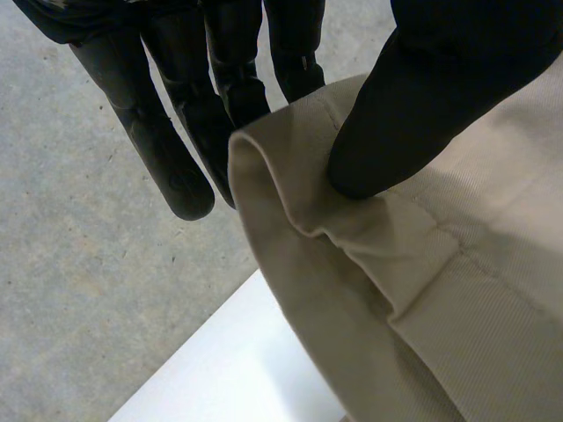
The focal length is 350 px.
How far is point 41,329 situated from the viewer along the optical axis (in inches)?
17.40

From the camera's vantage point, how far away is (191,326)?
1.652ft

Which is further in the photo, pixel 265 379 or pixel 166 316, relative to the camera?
pixel 166 316

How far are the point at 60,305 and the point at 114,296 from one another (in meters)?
0.066

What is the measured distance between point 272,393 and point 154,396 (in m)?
0.218

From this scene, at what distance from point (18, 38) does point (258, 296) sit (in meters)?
0.446

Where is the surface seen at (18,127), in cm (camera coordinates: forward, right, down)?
(43.1, -33.3, -10.9)

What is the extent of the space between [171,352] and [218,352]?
0.440 feet

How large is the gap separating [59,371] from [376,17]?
2.426 ft

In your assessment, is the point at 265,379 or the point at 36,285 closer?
the point at 265,379

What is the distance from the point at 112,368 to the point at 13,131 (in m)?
0.336

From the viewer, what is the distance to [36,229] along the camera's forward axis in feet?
1.440

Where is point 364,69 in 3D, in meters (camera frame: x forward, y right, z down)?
(0.602, 0.144, -0.252)

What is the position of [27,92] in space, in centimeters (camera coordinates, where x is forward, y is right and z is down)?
(43.5, -32.4, -15.4)

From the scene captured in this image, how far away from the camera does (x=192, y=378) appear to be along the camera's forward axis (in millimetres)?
388

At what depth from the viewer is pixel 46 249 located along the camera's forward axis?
44.3 centimetres

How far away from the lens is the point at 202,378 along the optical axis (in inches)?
14.60

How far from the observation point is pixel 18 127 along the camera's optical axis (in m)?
0.431

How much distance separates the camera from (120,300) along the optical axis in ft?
1.551

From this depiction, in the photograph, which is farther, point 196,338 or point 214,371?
point 196,338

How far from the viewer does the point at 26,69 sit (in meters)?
0.434
